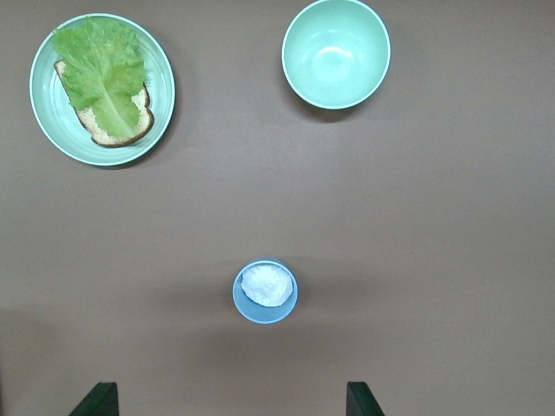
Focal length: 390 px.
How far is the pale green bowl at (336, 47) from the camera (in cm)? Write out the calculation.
True span ≈ 13.5 cm
Edges: (282, 54), (389, 54)
Span in the image = 389 - 282 = 107 px
Distance = focal length · true span / span in the image = 390 · 13.5 / 107 = 49.2 cm
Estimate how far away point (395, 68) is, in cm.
53.1
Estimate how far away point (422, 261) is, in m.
0.56
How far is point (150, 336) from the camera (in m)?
0.59
